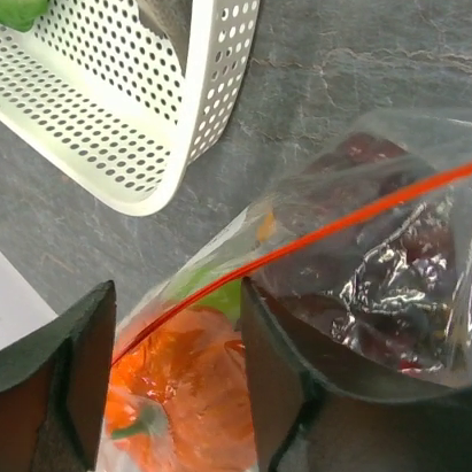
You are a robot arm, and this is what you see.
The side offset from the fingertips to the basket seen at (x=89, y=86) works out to 8.8cm left.
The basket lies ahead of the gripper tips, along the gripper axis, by 30.1cm.
